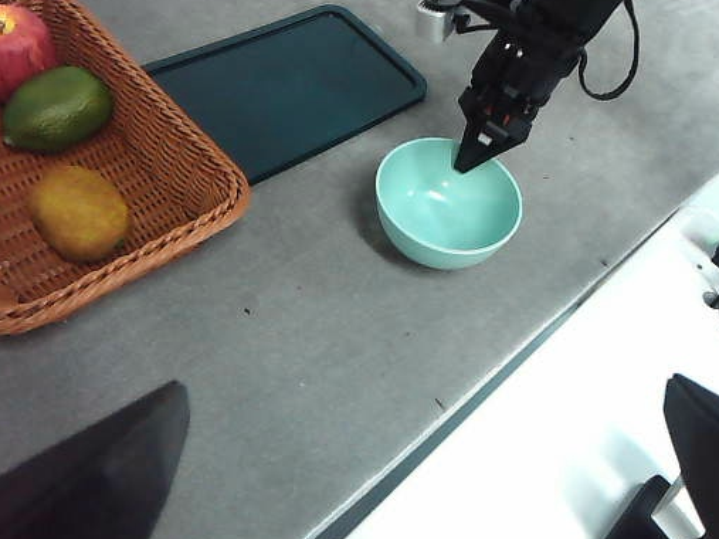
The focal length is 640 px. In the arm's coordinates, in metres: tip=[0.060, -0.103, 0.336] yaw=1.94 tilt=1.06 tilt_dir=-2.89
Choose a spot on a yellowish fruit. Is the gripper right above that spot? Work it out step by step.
Yellowish fruit: at (80, 212)
Spot straight below the gripper: below the image
Error right in the image ≈ -0.189 m
Error up in the image ≈ 0.236 m
Image right, in the arm's axes = (cos(yaw), sin(yaw)) = (cos(1.94), sin(1.94)) = (-0.361, 0.933)
Image up, in the arm's axes = (-sin(yaw), cos(yaw)) = (-0.933, -0.361)
Move = error right * image right + error up * image up = -0.189 * (-0.361, 0.933) + 0.236 * (-0.933, -0.361) = (-0.152, -0.262) m
Target = tip + move = (0.060, -0.103) + (-0.152, -0.262) = (-0.092, -0.365) m
Length of the move = sqrt((-0.152)^2 + (-0.262)^2) = 0.303 m
Lined up (within 0.02 m)? 0.303 >= 0.02, so no
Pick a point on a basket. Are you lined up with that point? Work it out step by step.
Basket: at (177, 141)
Spot straight below the gripper: below the image
Error right in the image ≈ -0.145 m
Error up in the image ≈ 0.313 m
Image right, in the arm's axes = (cos(yaw), sin(yaw)) = (cos(1.94), sin(1.94)) = (-0.361, 0.933)
Image up, in the arm's axes = (-sin(yaw), cos(yaw)) = (-0.933, -0.361)
Move = error right * image right + error up * image up = -0.145 * (-0.361, 0.933) + 0.313 * (-0.933, -0.361) = (-0.240, -0.248) m
Target = tip + move = (0.060, -0.103) + (-0.240, -0.248) = (-0.180, -0.351) m
Length of the move = sqrt((-0.240)^2 + (-0.248)^2) = 0.345 m
Lined up (within 0.02 m)? 0.345 >= 0.02, so no
